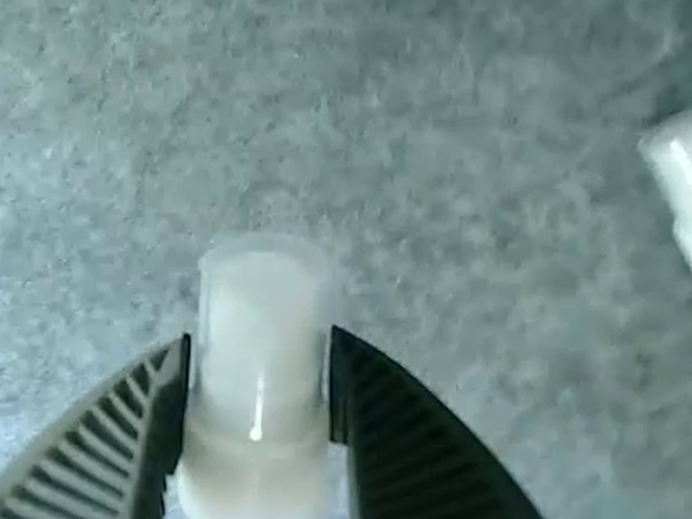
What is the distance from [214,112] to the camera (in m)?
0.24

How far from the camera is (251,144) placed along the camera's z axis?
241 millimetres

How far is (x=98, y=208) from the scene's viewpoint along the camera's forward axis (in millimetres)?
254

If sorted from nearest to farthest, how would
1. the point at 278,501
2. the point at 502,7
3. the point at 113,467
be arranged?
the point at 113,467 → the point at 278,501 → the point at 502,7

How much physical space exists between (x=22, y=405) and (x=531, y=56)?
0.21 m

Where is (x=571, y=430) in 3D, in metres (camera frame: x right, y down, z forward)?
(0.070, 0.053, 0.242)

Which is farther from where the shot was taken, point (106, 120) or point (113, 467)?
point (106, 120)

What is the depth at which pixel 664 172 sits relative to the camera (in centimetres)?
21.2

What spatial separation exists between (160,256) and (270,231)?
0.04m

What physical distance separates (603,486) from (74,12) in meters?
0.23

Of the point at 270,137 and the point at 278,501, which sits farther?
the point at 270,137

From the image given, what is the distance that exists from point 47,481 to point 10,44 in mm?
198

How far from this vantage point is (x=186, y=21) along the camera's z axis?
0.779 feet

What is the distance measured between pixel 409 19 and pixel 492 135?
4.2 centimetres

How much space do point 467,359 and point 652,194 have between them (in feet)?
0.24

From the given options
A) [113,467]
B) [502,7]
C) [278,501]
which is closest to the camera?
[113,467]

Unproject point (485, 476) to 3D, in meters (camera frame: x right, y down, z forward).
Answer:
(0.018, 0.028, 0.099)

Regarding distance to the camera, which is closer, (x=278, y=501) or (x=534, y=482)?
(x=278, y=501)

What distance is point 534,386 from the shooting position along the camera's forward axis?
24.1 cm

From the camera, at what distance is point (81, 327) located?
0.866 ft

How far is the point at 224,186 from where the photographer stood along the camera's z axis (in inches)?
9.66

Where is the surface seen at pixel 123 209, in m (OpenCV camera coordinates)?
(-0.075, -0.017, 0.253)

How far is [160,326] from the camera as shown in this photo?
258 millimetres
